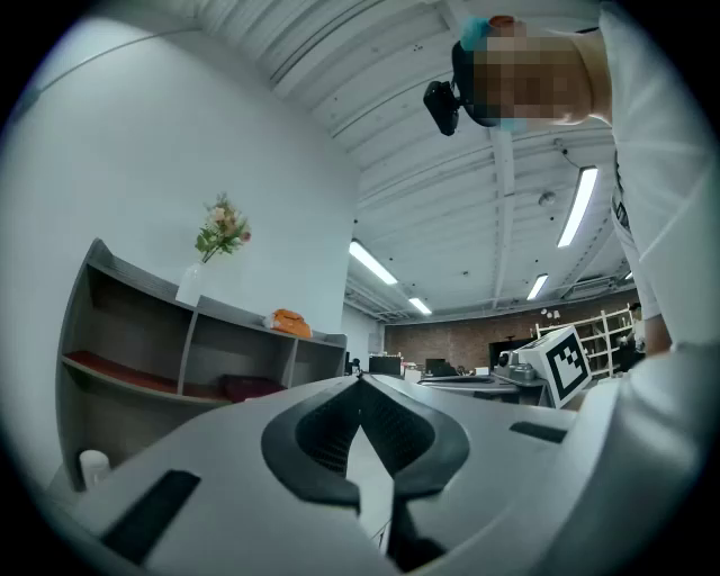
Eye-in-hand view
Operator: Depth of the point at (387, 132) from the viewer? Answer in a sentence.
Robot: The camera is separated from the point at (387, 132) by 1.21 m.
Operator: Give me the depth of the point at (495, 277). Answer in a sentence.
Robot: Looking through the camera, the point at (495, 277) is about 3.19 m away.
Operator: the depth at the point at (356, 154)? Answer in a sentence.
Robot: Measured from the camera, the point at (356, 154) is 1.43 m away.
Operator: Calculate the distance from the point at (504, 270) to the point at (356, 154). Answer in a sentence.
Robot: The direct distance between the point at (504, 270) and the point at (356, 154) works out to 3.32 m.
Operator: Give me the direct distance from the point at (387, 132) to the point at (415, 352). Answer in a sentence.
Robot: The distance of the point at (387, 132) from the point at (415, 352) is about 5.24 m.
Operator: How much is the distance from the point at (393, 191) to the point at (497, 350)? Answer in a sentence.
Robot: A string stretched from the point at (393, 191) to the point at (497, 350) would measure 4.94 m.
